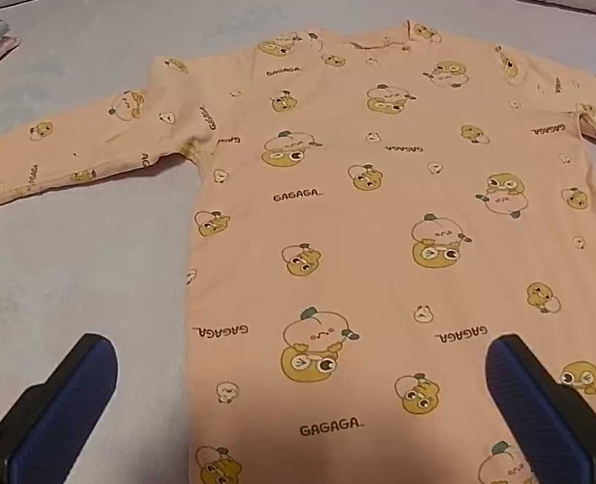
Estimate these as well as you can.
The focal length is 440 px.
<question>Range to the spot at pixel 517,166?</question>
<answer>Approximately 34.2 centimeters.</answer>
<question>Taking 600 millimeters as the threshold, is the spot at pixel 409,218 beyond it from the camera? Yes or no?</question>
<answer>No.</answer>
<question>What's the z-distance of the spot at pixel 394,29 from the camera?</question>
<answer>Approximately 45.7 centimeters.</answer>
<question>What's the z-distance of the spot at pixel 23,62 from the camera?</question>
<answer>Approximately 45.1 centimeters.</answer>
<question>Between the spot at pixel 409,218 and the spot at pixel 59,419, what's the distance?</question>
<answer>Approximately 27.1 centimeters.</answer>
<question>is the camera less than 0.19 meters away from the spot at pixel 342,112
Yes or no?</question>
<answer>No.</answer>
